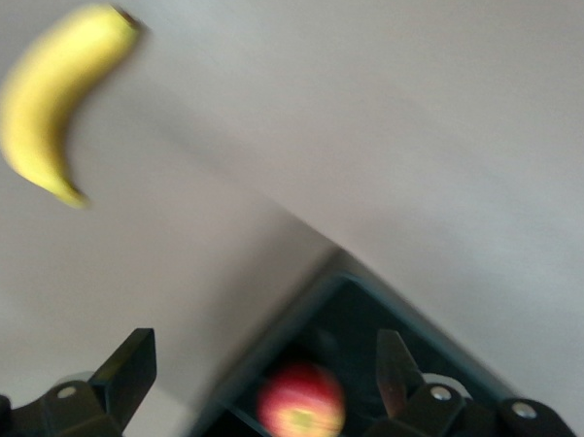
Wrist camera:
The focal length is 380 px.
You're trying to reach the apple. Move left or right?
Answer:
Right
In the eye-in-hand camera, how far vertically is the banana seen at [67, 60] from the gripper's approach line?
Answer:
Up by 17.6 centimeters
side-to-side offset of the banana from fingertips
Answer:
Left by 18.4 centimeters
If the end effector travels 31 centimeters straight along where it's pointed, does it stop short of the apple? (yes/no)
Answer:
No
As seen by the hand camera, should the hand move up or down to line up on the apple?
Answer:
Down
How far does the hand need to go straight ahead to be even with the banana?
Answer:
Roughly 17.7 centimeters
